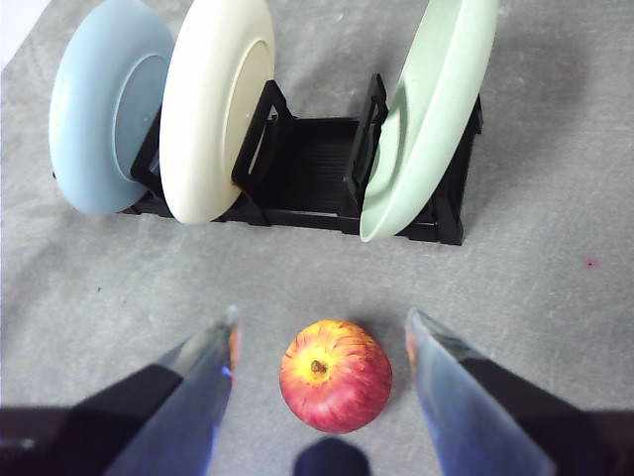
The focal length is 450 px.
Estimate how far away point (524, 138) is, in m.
0.37
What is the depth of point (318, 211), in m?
0.41
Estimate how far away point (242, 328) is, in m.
0.39
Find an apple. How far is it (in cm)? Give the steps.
Location: (335, 376)
Edge pixels: (295, 336), (376, 417)
Apparent size = √((376 - 295)² + (417 - 336)²) = 115 px
Real size ≈ 7.2 cm
Distance from the camera = focal length · real size / apparent size = 450 · 7.2 / 115 = 28.2 cm
